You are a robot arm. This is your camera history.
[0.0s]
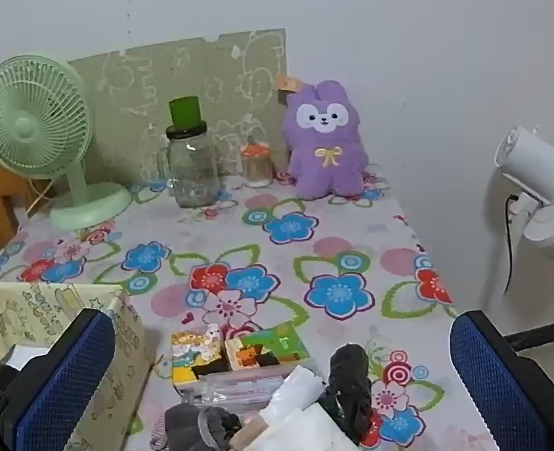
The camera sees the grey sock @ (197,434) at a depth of 27.8 cm.
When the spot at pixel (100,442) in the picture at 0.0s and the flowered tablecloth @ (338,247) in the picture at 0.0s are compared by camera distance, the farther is the flowered tablecloth @ (338,247) in the picture at 0.0s.
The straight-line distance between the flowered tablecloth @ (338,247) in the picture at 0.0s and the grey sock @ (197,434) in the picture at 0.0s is 34.0 cm.
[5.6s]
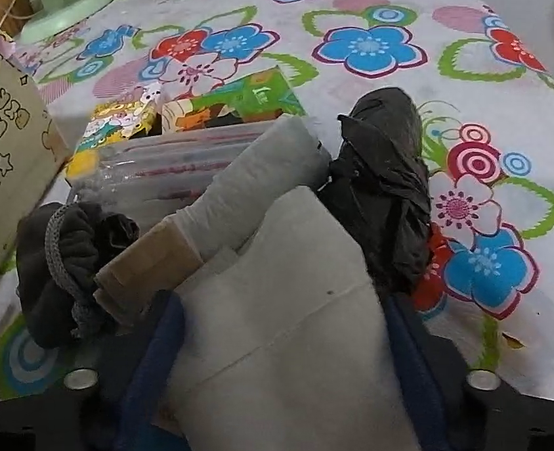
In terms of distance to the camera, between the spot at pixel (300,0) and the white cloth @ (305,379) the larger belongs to the spot at pixel (300,0).
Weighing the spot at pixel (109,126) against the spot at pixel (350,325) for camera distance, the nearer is the spot at pixel (350,325).
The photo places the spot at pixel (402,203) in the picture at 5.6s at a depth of 13.2 cm.
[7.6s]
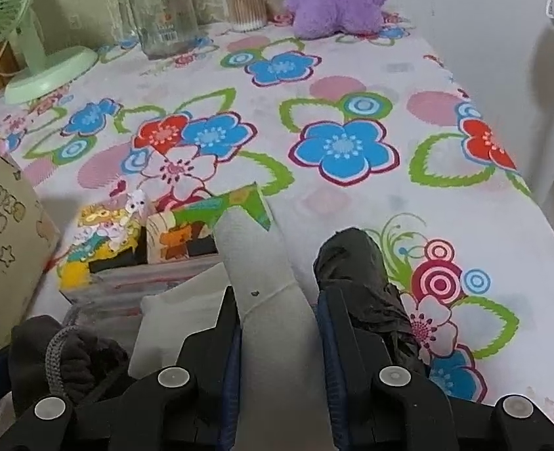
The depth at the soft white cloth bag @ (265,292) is 10.6 cm.
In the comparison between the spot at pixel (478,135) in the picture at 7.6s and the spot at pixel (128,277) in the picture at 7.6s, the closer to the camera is the spot at pixel (128,277) in the picture at 7.6s.
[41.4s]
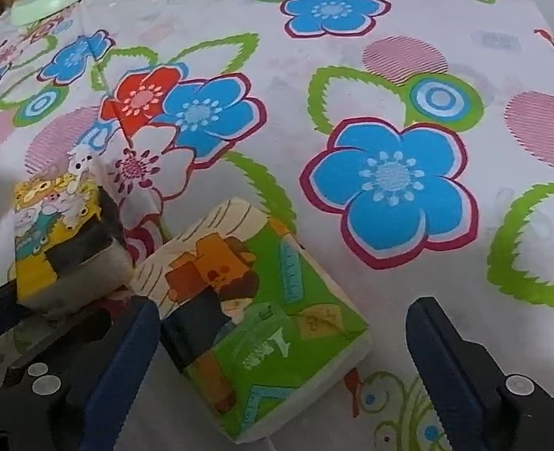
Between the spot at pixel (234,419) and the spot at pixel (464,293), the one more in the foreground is the spot at pixel (234,419).
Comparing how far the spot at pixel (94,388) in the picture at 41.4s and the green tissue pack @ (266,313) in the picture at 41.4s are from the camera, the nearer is the spot at pixel (94,388) in the picture at 41.4s.
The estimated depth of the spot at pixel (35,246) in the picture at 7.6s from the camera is 23.7 cm.
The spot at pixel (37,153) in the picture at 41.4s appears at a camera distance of 22.9 cm.
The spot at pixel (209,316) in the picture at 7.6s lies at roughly 13.2 cm from the camera.
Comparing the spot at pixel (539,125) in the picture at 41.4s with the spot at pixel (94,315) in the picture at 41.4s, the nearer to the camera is the spot at pixel (94,315) in the picture at 41.4s.
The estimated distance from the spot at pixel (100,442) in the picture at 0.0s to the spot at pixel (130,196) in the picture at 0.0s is 57.6 cm.
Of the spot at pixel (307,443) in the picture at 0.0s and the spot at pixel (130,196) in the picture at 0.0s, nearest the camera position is the spot at pixel (307,443) in the picture at 0.0s.
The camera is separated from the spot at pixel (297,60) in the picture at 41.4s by 24.0 cm.
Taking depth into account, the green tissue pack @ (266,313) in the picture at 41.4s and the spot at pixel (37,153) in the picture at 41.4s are 20.0 cm apart.
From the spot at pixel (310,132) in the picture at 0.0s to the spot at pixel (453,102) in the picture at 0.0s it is 33.4 cm.
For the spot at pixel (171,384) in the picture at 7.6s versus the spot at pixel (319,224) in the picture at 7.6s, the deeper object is the spot at pixel (319,224) in the picture at 7.6s.
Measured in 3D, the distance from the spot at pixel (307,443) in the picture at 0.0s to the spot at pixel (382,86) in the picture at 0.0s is 67.6 cm.
